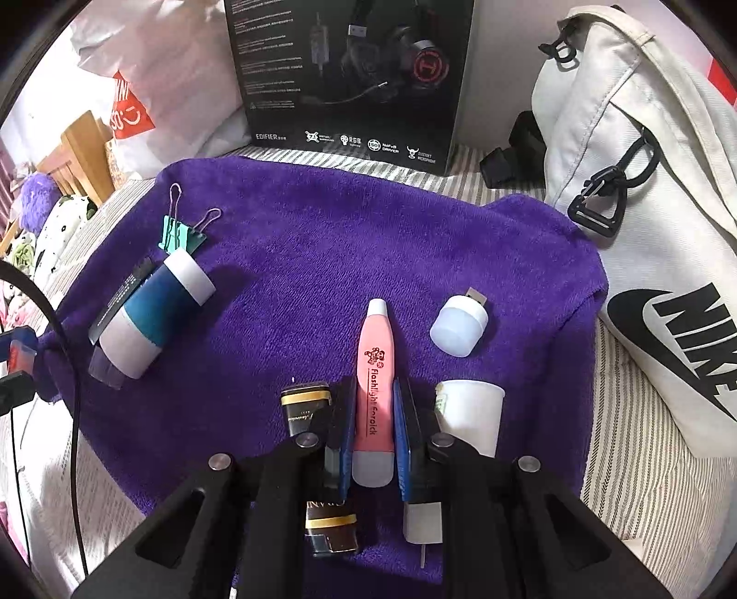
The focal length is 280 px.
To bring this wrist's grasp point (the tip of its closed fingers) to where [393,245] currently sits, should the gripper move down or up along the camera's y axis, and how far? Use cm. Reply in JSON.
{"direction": "up", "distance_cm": 7.7}

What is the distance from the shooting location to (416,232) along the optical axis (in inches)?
6.33

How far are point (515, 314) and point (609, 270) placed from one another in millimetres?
65

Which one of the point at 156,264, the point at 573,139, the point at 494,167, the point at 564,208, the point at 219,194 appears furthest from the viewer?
the point at 494,167

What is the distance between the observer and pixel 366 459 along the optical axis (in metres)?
0.10

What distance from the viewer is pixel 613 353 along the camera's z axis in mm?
142

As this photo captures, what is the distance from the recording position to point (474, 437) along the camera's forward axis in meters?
0.09

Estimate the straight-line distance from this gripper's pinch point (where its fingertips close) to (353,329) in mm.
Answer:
34

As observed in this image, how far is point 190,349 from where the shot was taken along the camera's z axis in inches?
5.34

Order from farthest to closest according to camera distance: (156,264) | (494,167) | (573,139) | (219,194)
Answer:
(494,167) → (219,194) → (156,264) → (573,139)

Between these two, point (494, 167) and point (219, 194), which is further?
point (494, 167)

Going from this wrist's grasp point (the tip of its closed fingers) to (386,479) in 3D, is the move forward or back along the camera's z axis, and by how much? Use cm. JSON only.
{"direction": "back", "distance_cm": 2.8}

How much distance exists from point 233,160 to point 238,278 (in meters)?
0.10

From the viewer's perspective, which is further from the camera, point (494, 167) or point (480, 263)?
point (494, 167)

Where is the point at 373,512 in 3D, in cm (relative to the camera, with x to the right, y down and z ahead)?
(0.0, 8.5, 10.0)

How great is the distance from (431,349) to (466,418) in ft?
0.15

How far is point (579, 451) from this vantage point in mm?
83

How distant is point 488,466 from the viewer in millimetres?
70

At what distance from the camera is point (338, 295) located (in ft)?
0.50

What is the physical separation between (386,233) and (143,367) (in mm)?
165

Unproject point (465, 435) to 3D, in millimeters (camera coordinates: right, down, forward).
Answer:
(33, 44, 93)

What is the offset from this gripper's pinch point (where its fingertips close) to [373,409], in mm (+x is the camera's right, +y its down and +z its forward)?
(-2, 3, -16)

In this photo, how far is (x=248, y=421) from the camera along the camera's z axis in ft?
0.39

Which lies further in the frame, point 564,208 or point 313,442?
point 564,208

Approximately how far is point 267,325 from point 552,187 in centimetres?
18.8

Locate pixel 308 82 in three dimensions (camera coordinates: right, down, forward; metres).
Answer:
(-0.056, -0.196, 0.176)

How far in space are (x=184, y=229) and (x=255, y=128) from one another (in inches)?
6.14
